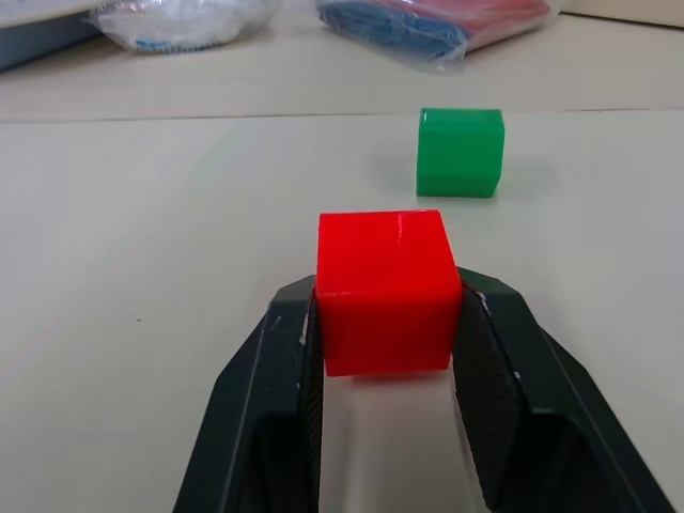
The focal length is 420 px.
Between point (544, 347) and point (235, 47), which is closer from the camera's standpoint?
point (544, 347)

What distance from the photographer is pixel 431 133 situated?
0.485 ft

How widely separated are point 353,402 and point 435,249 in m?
0.039

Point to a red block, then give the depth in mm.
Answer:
(387, 290), 80 mm

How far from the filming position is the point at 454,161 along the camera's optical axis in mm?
150

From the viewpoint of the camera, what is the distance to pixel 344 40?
0.349 m

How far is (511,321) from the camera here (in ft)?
0.221

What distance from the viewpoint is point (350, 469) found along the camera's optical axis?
3.24 inches

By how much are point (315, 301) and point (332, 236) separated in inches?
0.75

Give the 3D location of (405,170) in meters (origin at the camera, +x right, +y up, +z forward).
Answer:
(0.026, 0.034, 0.171)

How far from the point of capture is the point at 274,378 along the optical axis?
0.203ft

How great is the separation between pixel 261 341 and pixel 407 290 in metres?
0.029

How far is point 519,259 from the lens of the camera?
12.8 cm

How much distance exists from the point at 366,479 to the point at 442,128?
0.373ft

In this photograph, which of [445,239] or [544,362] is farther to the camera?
[445,239]

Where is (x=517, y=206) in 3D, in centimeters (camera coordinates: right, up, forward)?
(6.3, 1.7, 15.0)

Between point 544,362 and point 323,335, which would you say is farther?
point 323,335

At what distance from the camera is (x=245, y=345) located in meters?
0.067
